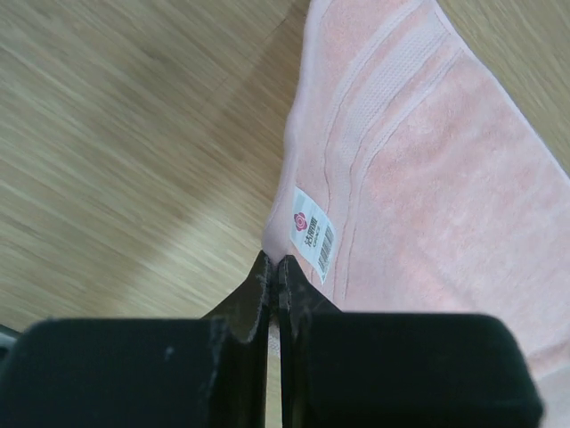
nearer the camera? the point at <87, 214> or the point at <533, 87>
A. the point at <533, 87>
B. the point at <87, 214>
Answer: B. the point at <87, 214>
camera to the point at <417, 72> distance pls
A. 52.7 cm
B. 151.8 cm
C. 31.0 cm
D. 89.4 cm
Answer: C. 31.0 cm
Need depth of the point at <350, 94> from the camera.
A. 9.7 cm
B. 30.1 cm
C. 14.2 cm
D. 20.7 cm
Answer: B. 30.1 cm
